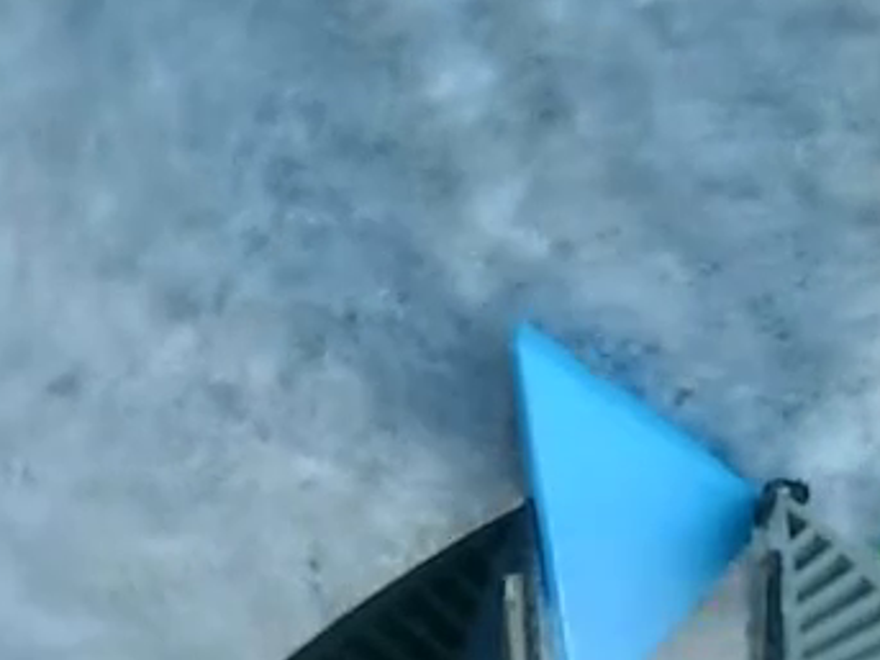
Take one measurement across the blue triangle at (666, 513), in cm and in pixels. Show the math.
True size ~ 2.2 cm
Opposite edges: (539, 531), (752, 502)
Size in pixels = sqrt((752 - 539)**2 + (531 - 502)**2) = 215 px
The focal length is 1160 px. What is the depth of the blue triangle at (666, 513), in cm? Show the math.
Distance from the camera = focal length * true size / size in pixels = 1160 * 2.2 / 215 = 11.9 cm
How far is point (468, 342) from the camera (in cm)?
11.3
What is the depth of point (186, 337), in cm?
11.5
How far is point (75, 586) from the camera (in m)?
0.130
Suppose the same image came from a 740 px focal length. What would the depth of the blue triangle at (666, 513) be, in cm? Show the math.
Distance from the camera = focal length * true size / size in pixels = 740 * 2.2 / 215 = 7.6 cm
